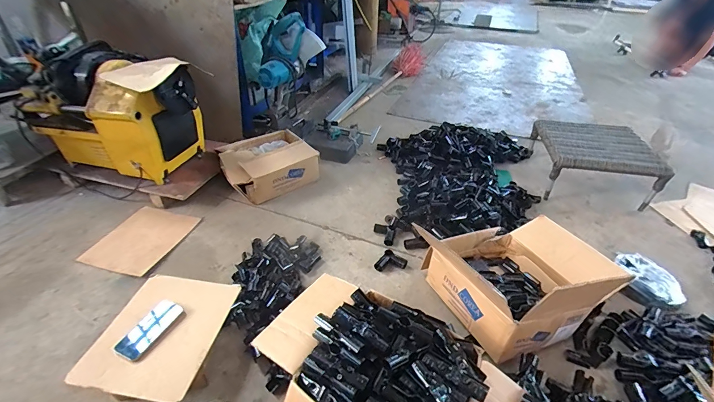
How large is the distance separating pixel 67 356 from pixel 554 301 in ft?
3.919

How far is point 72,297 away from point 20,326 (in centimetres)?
12.5

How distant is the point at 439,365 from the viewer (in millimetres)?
698

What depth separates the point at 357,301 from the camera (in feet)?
2.794

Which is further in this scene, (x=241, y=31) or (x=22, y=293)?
(x=241, y=31)

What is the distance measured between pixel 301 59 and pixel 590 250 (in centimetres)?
140.1

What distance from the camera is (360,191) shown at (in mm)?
1474

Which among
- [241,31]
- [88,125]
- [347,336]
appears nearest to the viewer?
[347,336]

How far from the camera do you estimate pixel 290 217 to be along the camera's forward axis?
4.228 feet

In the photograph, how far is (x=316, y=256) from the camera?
114.8 centimetres

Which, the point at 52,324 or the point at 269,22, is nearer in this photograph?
the point at 52,324

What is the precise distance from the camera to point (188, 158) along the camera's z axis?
4.786 ft

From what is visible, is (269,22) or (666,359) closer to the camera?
(666,359)

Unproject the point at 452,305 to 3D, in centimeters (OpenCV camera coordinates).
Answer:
(27.1, 29.8, 97.8)

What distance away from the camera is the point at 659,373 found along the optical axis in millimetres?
830

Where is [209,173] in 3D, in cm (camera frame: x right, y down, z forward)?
(-60.5, -11.3, 140.6)

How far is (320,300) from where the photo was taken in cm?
85.1

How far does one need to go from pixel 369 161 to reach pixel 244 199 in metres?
0.632

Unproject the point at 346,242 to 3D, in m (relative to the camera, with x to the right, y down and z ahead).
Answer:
(-0.038, 0.147, 1.229)

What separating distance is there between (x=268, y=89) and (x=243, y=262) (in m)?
0.974

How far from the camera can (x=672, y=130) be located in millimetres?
2127

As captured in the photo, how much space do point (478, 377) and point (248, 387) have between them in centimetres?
52.6

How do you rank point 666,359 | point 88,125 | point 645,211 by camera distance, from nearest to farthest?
point 666,359
point 88,125
point 645,211
